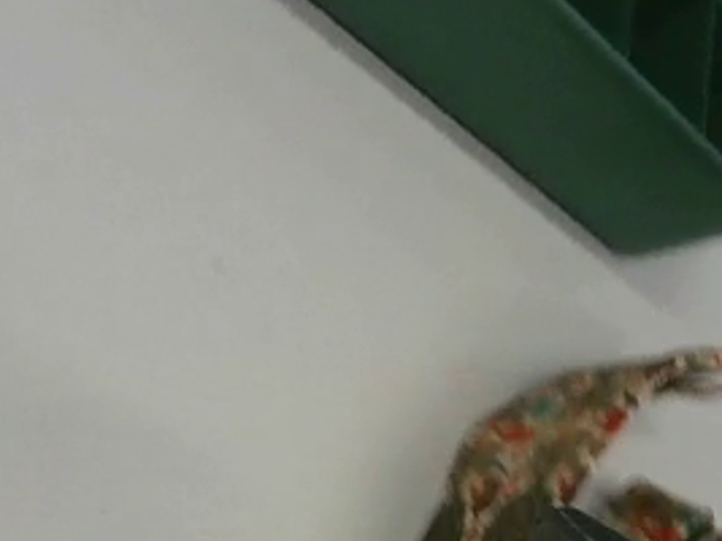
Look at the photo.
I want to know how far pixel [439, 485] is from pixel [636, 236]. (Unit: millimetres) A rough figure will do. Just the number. 178
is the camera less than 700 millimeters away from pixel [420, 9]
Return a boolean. True
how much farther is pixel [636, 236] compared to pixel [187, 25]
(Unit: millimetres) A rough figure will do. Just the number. 130
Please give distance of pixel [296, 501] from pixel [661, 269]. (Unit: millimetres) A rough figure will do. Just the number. 282
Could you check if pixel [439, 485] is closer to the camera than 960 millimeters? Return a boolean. True
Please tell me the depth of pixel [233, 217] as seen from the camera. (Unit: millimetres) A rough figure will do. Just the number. 376
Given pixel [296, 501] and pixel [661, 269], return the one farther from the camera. pixel [661, 269]
